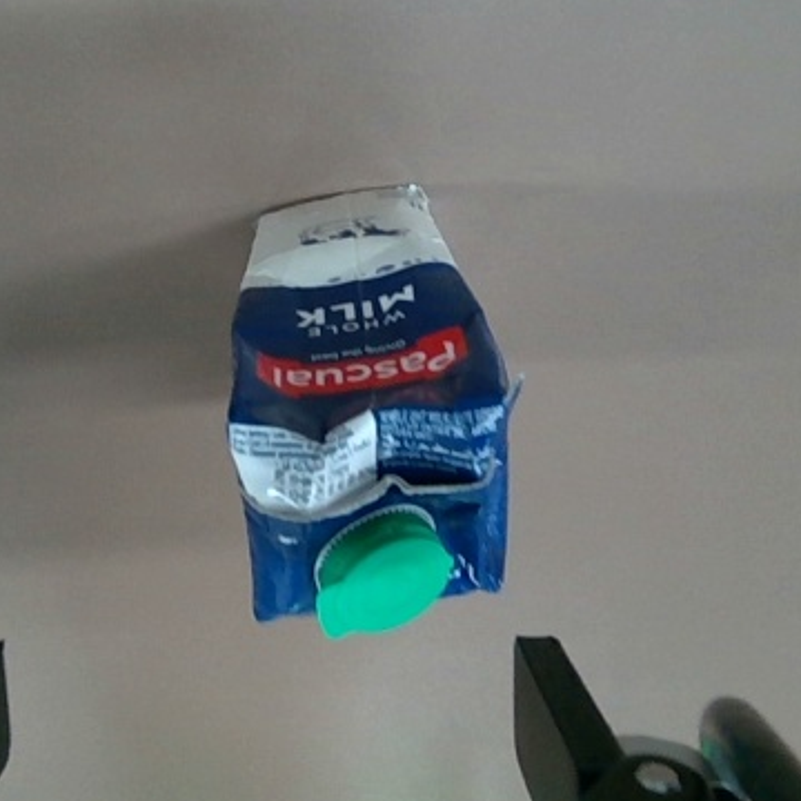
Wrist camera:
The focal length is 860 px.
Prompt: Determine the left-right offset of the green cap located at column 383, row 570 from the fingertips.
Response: The horizontal offset in the image from the tool tip to the green cap located at column 383, row 570 is 2.7 centimeters right.

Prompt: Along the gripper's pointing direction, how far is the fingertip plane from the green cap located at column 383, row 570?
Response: Counting only the direction the gripper points, the green cap located at column 383, row 570 is ahead of the jaw tips by 3.5 centimeters.

